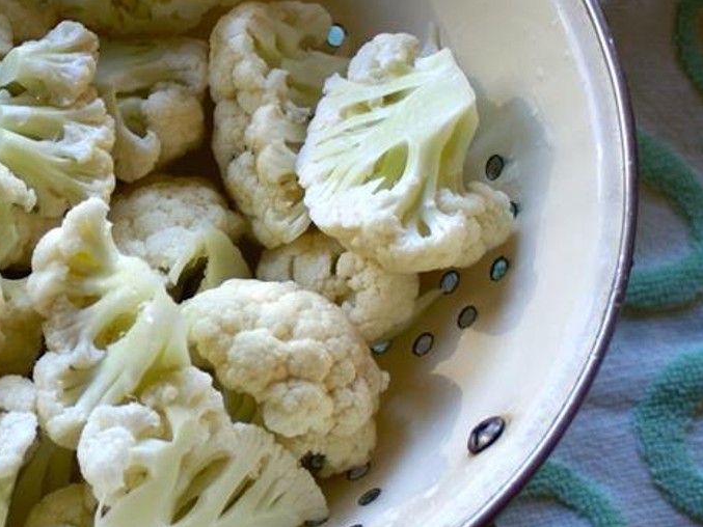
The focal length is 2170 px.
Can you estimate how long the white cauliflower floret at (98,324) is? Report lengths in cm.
I'd say 6.0 cm.

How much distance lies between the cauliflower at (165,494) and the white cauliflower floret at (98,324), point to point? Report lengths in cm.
It comes to 4.4 cm.

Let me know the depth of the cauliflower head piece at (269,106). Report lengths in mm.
It's 560 mm away.

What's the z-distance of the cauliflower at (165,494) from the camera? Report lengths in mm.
About 509 mm from the camera.

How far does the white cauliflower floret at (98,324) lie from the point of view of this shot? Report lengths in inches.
I'd say 20.5 in.

